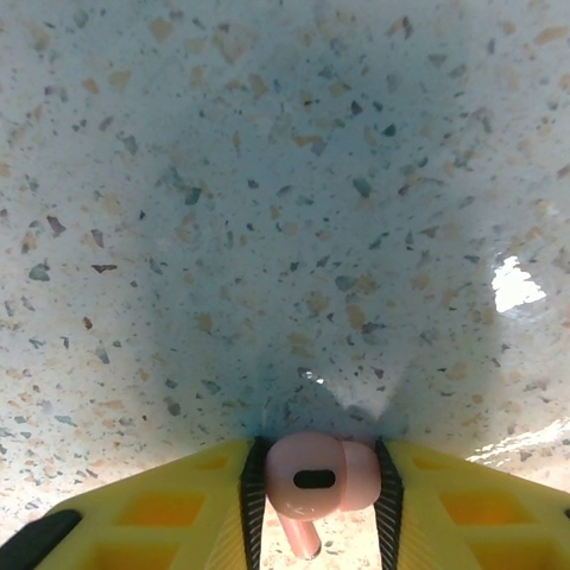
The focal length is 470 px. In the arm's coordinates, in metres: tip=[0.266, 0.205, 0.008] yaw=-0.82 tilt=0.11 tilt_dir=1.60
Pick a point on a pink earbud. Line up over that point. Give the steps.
Pink earbud: at (320, 475)
Going straight down, the gripper lands at: (319, 462)
Offset right in the picture ≈ 0.001 m
Offset up in the picture ≈ 0.004 m
Picture right, in the arm's axes = (cos(yaw), sin(yaw)) = (cos(-0.82), sin(-0.82)) = (0.682, -0.731)
Picture up, in the arm's axes = (-sin(yaw), cos(yaw)) = (0.731, 0.682)
Move = offset right × picture right + offset up × picture up = 0.001 × (0.682, -0.731) + 0.004 × (0.731, 0.682) = (0.004, 0.002) m
Target = tip + move = (0.266, 0.205) + (0.004, 0.002) = (0.270, 0.207) m
Length of the move = √(0.004² + 0.002²) = 0.004 m
Lined up already (within 0.02 m)? 0.004 < 0.02, so yes
